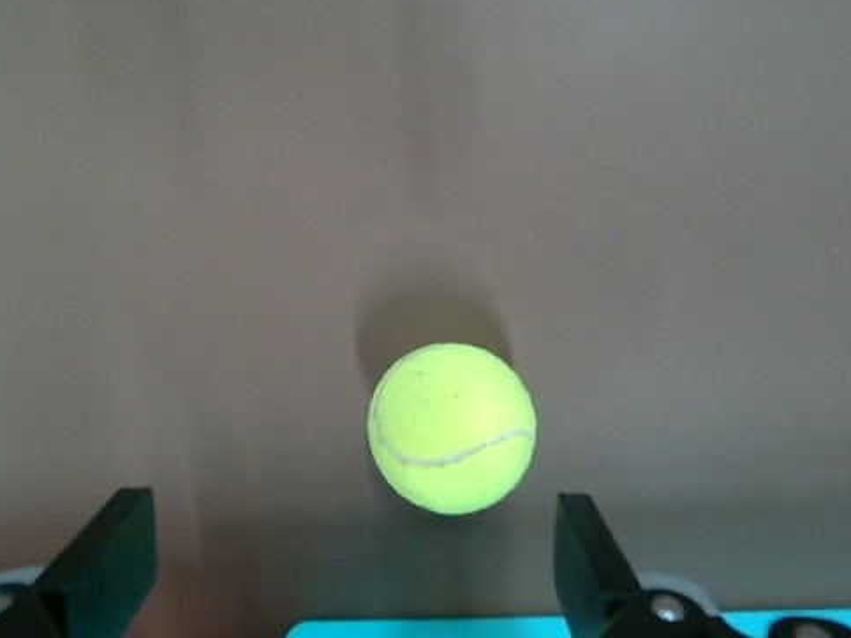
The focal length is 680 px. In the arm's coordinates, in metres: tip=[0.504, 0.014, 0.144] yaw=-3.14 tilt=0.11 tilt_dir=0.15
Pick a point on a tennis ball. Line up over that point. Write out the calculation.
Tennis ball: pixel (450, 425)
Where the gripper would land: (402, 387)
Error right in the picture ~ 0.018 m
Error up in the picture ~ -0.011 m
Picture right, in the arm's axes = (cos(yaw), sin(yaw)) = (cos(-3.14), sin(-3.14)) = (-1.000, -0.002)
Picture up, in the arm's axes = (-sin(yaw), cos(yaw)) = (0.002, -1.000)
Move = error right * picture right + error up * picture up = 0.018 * (-1.000, -0.002) + (-0.011) * (0.002, -1.000) = (-0.018, 0.011) m
Goal = tip + move = (0.504, 0.014) + (-0.018, 0.011) = (0.486, 0.025) m
Distance to move = sqrt((-0.018)**2 + 0.011**2) = 0.021 m
Lined up before moving (within 0.02 m)? 0.021 >= 0.02, so no
